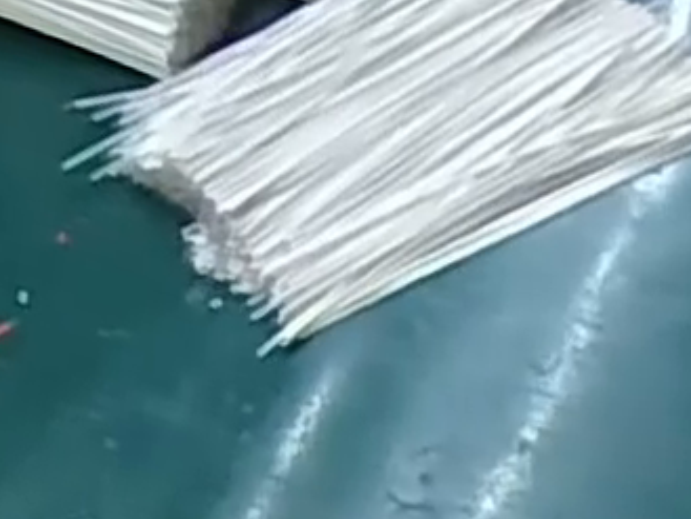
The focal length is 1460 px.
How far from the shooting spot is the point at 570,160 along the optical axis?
0.389m

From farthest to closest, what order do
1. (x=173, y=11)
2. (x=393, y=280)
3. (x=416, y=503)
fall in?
1. (x=173, y=11)
2. (x=393, y=280)
3. (x=416, y=503)

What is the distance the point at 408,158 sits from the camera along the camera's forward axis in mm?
386

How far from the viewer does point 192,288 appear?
373 millimetres

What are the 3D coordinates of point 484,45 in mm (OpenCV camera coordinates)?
(39, -60, 410)

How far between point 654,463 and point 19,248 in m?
0.172

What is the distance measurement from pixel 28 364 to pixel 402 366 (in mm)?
92

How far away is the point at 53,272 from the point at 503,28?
0.143 meters

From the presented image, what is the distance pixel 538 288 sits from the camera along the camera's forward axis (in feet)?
1.196

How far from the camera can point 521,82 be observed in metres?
0.403

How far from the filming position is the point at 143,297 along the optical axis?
1.221ft

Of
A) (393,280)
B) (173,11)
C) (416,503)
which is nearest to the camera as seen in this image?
(416,503)

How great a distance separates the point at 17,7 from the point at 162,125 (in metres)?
0.072

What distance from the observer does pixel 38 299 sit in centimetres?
37.2

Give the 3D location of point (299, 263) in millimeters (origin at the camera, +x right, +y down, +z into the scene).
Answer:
(-12, 1, 367)

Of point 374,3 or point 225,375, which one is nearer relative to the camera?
point 225,375

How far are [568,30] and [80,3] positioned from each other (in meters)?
0.142

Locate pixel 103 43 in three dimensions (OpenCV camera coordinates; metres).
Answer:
(-0.072, -0.064, 0.431)

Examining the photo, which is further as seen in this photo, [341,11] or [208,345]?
[341,11]

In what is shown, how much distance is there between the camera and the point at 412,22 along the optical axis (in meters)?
0.414

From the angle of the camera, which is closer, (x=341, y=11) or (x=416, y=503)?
(x=416, y=503)

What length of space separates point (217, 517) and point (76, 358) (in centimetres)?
6.0

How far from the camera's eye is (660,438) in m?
0.333
